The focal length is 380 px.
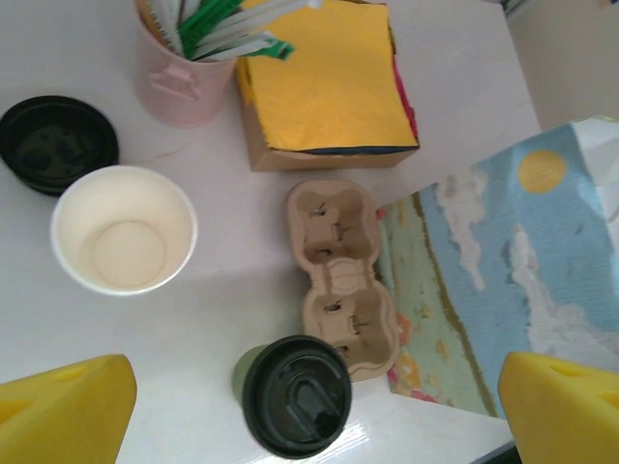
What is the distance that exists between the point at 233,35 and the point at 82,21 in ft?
0.615

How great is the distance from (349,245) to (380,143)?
0.125 m

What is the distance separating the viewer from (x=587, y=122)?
0.249m

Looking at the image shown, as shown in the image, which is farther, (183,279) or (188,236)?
(183,279)

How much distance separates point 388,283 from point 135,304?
0.258 metres

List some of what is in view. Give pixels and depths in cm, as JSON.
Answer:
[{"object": "black lid", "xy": [296, 395], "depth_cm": 27.6}]

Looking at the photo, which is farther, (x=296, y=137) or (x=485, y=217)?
(x=296, y=137)

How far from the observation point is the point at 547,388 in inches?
2.98

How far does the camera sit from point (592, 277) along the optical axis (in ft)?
0.774

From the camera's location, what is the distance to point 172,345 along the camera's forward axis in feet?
1.185

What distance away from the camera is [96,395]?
3.12 inches

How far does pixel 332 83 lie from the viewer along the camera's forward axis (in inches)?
17.47

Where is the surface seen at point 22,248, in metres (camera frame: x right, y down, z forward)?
(-0.252, 0.015, 0.329)

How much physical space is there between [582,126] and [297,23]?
0.326 metres

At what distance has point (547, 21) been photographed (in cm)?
71.9

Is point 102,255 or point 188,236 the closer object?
point 188,236

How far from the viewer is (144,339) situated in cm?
35.2

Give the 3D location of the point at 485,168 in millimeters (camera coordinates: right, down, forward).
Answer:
(137, -49, 297)
